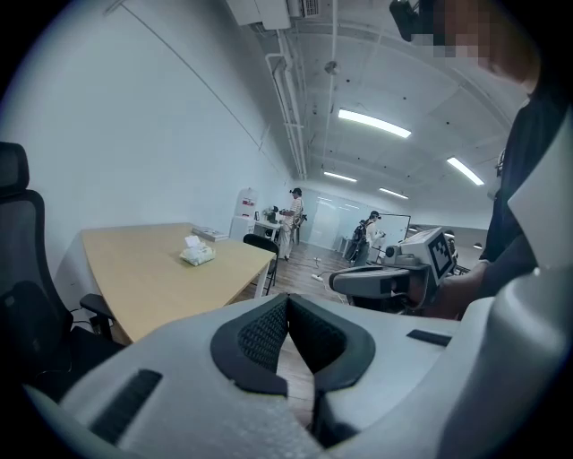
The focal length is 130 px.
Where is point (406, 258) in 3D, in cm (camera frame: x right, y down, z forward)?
(17.3, 4.7, 15.6)

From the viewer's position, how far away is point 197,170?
121.9cm

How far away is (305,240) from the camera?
209.19 inches

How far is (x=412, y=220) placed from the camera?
14.874 feet

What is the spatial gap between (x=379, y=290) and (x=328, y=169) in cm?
566.9

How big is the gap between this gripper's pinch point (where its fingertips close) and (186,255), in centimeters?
68.2

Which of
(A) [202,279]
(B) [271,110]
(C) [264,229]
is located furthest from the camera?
(C) [264,229]

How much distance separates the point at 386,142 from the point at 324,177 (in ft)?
8.364

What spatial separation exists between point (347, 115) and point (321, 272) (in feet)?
10.150

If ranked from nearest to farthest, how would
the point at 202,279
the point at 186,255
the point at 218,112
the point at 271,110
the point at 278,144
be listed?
the point at 202,279, the point at 186,255, the point at 218,112, the point at 271,110, the point at 278,144

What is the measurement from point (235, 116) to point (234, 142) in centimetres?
34.7

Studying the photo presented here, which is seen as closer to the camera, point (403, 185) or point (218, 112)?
point (218, 112)

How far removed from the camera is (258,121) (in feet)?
6.505

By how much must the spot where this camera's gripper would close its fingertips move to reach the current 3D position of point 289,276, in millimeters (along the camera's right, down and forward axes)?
(42, 878, 2306)

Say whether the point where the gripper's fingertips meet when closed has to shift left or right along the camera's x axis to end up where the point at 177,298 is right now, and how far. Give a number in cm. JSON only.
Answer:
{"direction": "left", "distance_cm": 37.0}

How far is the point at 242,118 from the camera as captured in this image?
5.201 ft

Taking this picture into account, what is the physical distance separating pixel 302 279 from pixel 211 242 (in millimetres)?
1904

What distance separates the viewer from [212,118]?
1132 mm

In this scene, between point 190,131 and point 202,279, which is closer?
point 202,279

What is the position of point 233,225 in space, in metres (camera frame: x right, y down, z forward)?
(-0.892, -0.016, 2.155)

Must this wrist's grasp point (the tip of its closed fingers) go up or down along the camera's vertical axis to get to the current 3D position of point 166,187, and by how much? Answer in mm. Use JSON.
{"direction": "up", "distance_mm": 392}

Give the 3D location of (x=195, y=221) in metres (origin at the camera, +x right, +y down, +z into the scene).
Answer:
(-1.052, -0.052, 1.386)

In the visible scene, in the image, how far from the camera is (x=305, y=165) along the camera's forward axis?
4425 mm

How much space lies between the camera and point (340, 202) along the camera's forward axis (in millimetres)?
5033

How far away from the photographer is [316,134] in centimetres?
384.0

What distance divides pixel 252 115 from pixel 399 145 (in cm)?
399.1

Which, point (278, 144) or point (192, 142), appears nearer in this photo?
point (192, 142)
